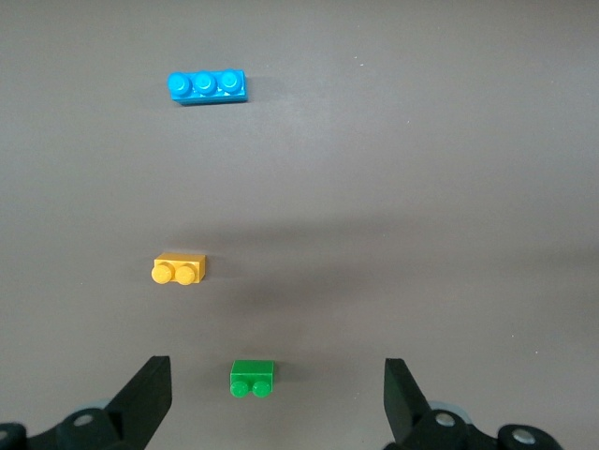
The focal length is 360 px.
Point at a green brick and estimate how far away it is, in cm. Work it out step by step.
Pixel: (250, 375)
Opposite edges: (230, 378), (272, 378)
Span in pixels = 272 - 230 = 42 px
Real span ≈ 6.2 cm
Depth = focal length * real span / span in pixels = 360 * 6.2 / 42 = 53.1 cm
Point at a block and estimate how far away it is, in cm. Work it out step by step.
Pixel: (192, 88)
Opposite edges: (169, 89), (245, 84)
Span in pixels = sqrt((245 - 169)^2 + (89 - 84)^2) = 76 px
Real span ≈ 9.6 cm
Depth = focal length * real span / span in pixels = 360 * 9.6 / 76 = 45.5 cm
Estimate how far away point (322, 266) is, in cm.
54.8
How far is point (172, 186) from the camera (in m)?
0.517
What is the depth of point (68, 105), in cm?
49.0
